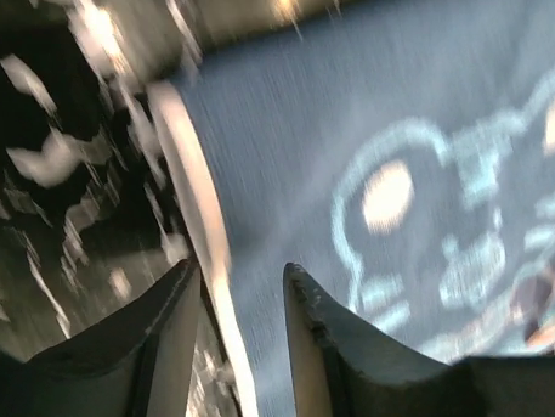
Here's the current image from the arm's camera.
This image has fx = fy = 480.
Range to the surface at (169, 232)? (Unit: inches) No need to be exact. 6 in
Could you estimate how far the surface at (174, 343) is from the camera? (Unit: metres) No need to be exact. 0.08 m
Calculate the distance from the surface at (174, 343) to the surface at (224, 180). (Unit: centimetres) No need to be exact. 7 cm
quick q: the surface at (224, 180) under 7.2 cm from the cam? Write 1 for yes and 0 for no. 0
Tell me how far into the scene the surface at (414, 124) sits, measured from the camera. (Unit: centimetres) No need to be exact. 18 cm
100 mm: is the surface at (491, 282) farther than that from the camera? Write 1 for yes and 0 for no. 1
